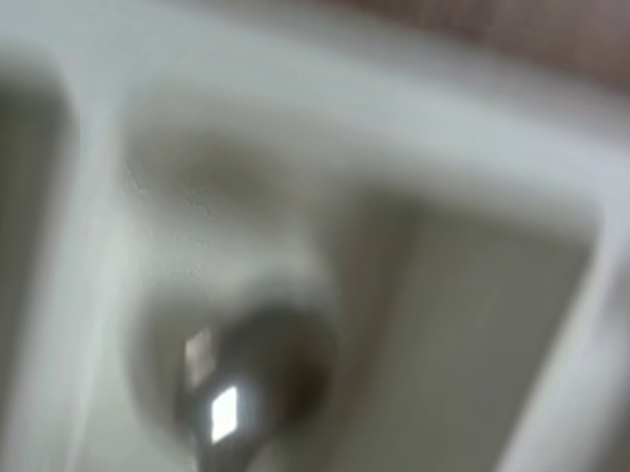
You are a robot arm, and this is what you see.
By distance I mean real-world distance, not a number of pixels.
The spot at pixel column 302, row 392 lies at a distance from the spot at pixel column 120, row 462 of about 5 cm.
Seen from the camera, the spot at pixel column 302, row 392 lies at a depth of 18 cm.
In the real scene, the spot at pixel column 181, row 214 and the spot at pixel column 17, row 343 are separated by 5 cm, point to point.
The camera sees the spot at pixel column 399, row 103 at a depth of 12 cm.
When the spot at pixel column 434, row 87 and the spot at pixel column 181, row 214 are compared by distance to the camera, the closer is the spot at pixel column 434, row 87.
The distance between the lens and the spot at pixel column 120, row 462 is 17 cm.
